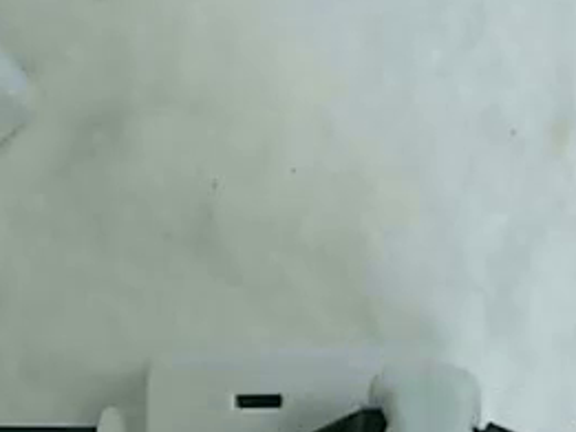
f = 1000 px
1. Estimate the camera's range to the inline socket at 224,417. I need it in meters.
0.158
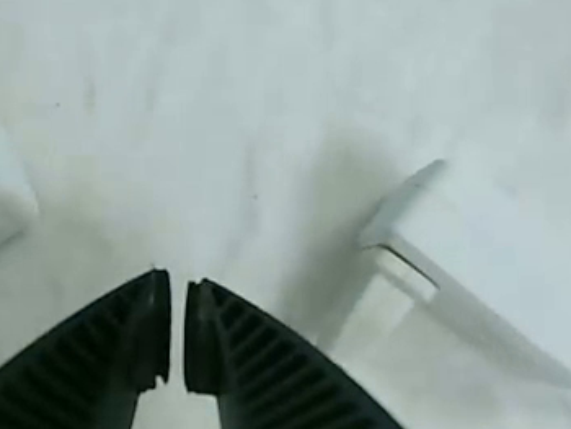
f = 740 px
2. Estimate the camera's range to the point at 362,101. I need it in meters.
0.175
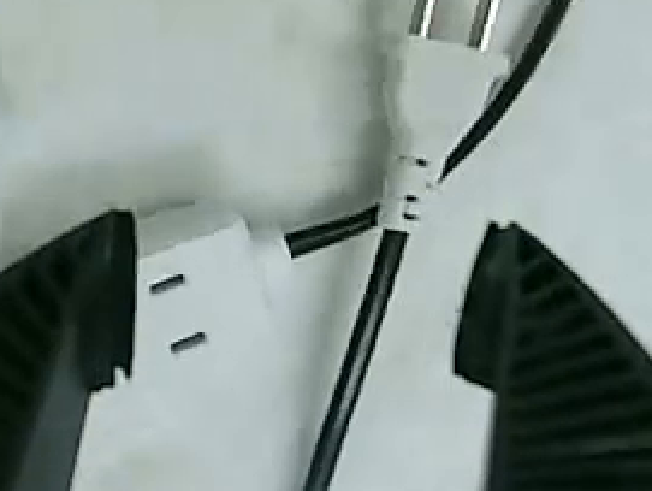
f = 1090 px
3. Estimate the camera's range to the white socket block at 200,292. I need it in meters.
0.220
